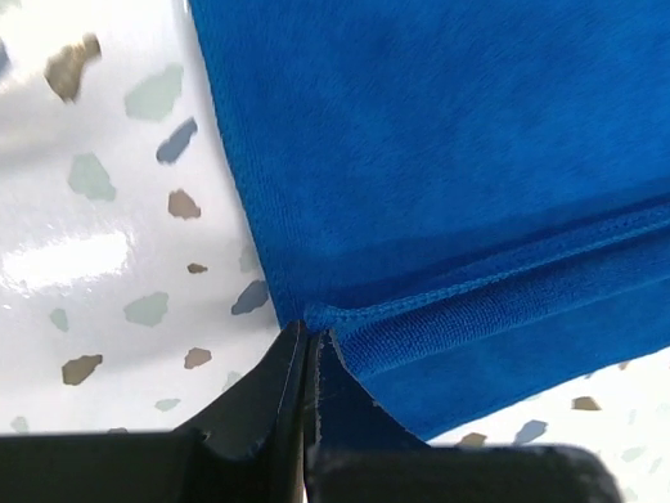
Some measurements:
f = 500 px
farther from camera: the spot at x=489, y=256 than the spot at x=632, y=441? Format: JSON
=> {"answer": false}
How much further from the lens than the spot at x=229, y=35 is the spot at x=650, y=347? (Unit: metres) Format: JSON
=> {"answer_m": 0.082}
If you measured straight from the spot at x=52, y=274 to the spot at x=229, y=35 with a ruler, what would you get? (Unit: metres) Format: JSON
=> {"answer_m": 0.092}
Assess if the spot at x=648, y=310 is at a larger distance from the camera than the spot at x=52, y=274. Format: JSON
=> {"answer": true}
What is the direct line distance between the spot at x=648, y=310 and the spot at x=41, y=176? (Unit: metres) Format: JSON
=> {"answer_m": 0.241}
